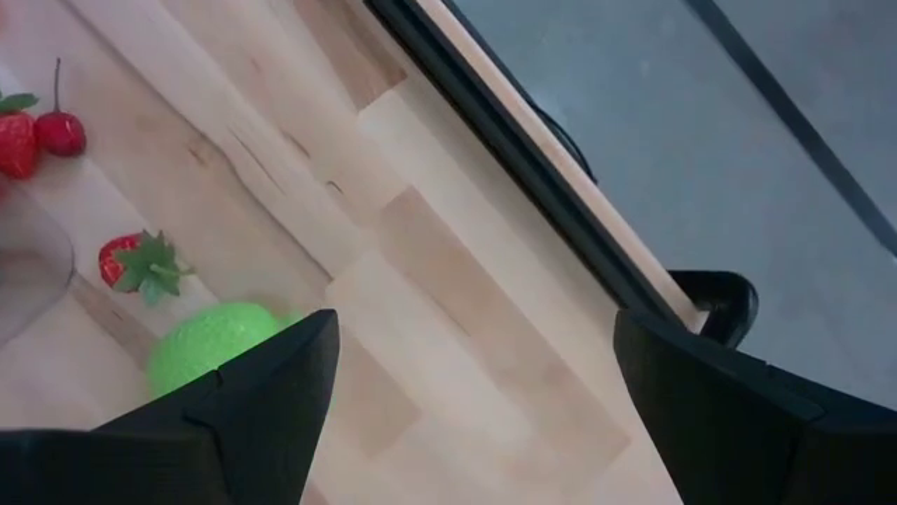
Query: Do we move right or left to line up with the strawberry @ (138,267)?
Result: Left.
Query: left or right for the green fruit
Result: For the green fruit, it's left.
Query: My camera shows the green fruit; should I move up or down in this frame to point straight at it?
Result: It has to go down to point at the green fruit.
